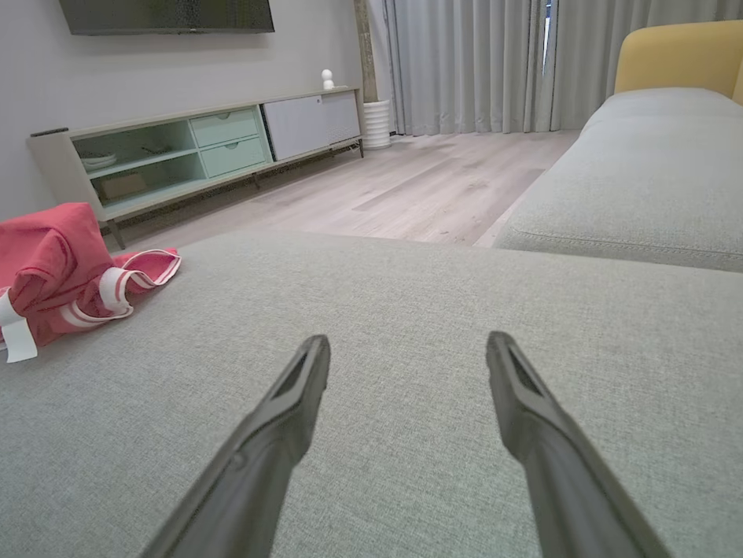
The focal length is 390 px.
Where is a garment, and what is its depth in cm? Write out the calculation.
Location: (47, 272)
Endpoints: (27, 214), (77, 332)
Size in the image = √((77 - 27)² + (332 - 214)²) = 128 px
Real size ≈ 10.8 cm
Depth = focal length × real size / size in the image = 390 × 10.8 / 128 = 32.9 cm
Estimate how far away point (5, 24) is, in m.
1.444
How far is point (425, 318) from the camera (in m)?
0.298
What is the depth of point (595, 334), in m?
0.260
